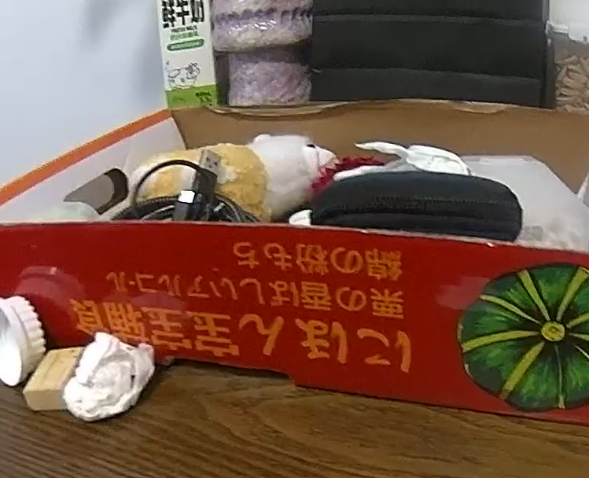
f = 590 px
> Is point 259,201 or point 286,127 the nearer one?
Point 259,201
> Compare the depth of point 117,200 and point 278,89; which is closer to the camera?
Point 117,200
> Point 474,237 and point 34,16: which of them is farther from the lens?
Point 34,16
